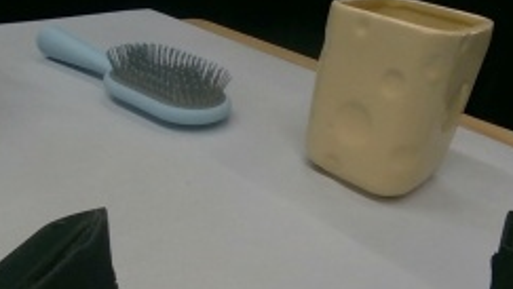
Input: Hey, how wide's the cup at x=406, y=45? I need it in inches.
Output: 3.7
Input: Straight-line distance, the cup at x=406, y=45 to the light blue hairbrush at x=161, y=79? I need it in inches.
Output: 7.8
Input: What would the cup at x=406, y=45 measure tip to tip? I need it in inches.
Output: 5.2
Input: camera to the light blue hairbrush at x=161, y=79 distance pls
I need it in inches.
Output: 14.5
